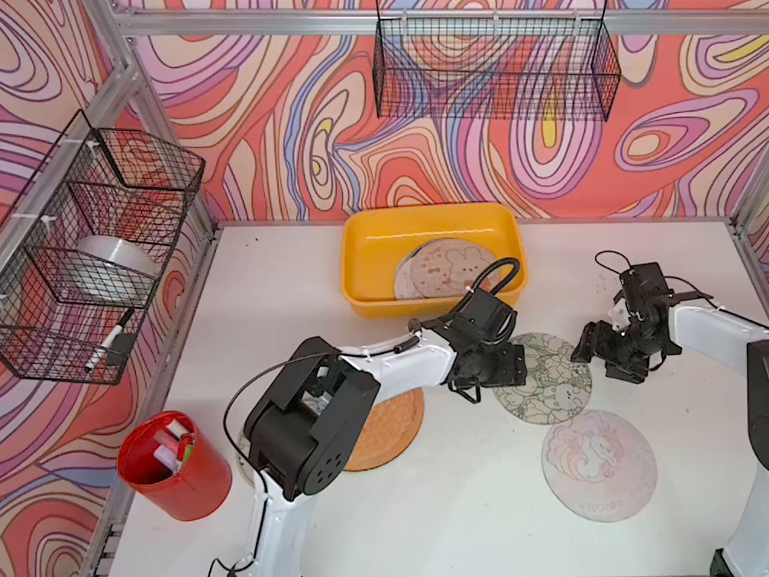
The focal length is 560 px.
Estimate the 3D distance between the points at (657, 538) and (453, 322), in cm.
44.4
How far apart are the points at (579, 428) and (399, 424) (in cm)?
29.8
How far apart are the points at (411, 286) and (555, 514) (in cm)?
48.5
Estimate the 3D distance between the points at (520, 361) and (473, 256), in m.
0.323
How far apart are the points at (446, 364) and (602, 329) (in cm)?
33.0
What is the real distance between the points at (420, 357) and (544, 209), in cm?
69.9
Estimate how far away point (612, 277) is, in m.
1.134
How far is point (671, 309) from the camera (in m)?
0.721
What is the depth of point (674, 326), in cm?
71.6
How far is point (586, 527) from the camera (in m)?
0.835
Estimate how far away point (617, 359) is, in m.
0.886
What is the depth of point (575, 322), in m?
1.068
